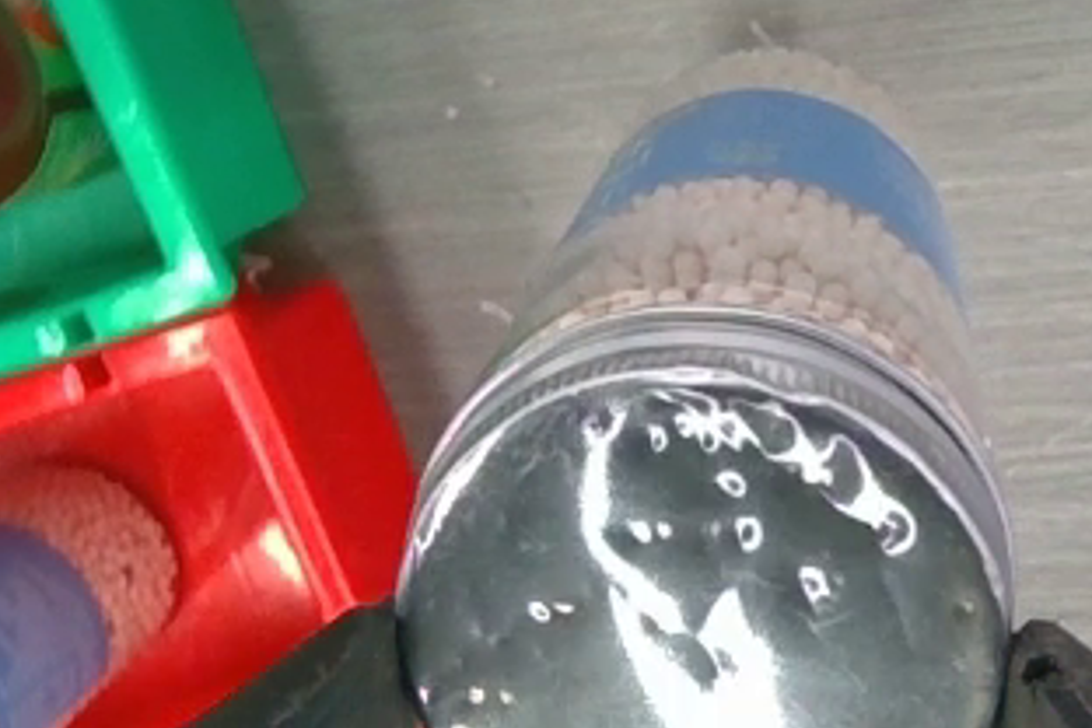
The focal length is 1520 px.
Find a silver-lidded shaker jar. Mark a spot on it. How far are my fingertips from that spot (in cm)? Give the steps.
Where the fingertips would meet: at (693, 636), depth ≈ 14.9 cm
Silver-lidded shaker jar: at (712, 621), depth ≈ 13.5 cm
Ahead = object depth - fingertip depth = 13.5 - 14.9 = -1.4 cm
Right of the fingertips ≈ 0.2 cm
Down from the fingertips ≈ -0.3 cm
Total distance = √(ahead² + right² + down²) = √((-1.4)² + 0.2² + (-0.3)²) = 1.4 cm
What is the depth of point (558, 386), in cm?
13.1
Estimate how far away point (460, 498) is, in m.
0.132
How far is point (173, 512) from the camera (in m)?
0.409
